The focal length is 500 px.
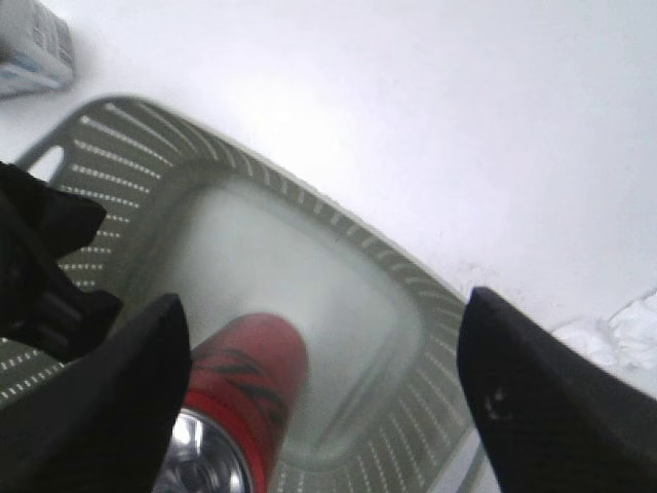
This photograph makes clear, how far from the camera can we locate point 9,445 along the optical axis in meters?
0.064

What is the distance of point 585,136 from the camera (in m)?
0.317

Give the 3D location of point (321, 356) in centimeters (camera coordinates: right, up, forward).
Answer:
(-0.5, -8.0, 31.4)

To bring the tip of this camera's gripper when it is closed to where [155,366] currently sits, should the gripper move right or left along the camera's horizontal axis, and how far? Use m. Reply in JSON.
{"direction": "left", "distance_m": 0.033}

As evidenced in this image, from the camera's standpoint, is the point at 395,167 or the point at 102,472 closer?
the point at 102,472

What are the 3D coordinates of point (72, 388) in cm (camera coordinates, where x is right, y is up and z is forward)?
(-4.0, -2.5, 7.9)

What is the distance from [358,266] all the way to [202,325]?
0.341 feet

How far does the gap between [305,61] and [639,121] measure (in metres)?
0.212

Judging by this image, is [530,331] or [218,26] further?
[218,26]

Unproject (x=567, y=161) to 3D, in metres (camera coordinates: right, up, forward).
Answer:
(0.148, 0.041, 0.317)

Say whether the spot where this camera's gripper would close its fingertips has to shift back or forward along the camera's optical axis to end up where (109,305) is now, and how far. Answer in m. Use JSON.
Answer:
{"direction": "forward", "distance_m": 0.032}

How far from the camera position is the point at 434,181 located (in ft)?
1.039

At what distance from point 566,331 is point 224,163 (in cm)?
22.4

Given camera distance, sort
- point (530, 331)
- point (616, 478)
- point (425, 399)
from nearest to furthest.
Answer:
point (616, 478) < point (530, 331) < point (425, 399)

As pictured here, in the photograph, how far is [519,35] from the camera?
0.318m

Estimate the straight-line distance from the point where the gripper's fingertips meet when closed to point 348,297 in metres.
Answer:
0.195

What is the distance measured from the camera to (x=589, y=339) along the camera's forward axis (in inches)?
11.12

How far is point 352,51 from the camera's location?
0.318m

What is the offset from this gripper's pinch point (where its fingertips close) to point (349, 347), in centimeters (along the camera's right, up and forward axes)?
(1.3, -4.9, 19.3)

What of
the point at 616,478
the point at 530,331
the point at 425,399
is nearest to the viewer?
the point at 616,478

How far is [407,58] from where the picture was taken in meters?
0.318

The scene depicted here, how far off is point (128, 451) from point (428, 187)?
256 mm

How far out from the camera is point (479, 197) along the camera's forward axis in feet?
1.038

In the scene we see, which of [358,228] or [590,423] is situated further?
[358,228]

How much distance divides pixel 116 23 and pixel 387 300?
24.3 cm

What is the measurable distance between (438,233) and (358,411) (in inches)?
4.77

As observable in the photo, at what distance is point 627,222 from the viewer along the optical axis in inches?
12.44
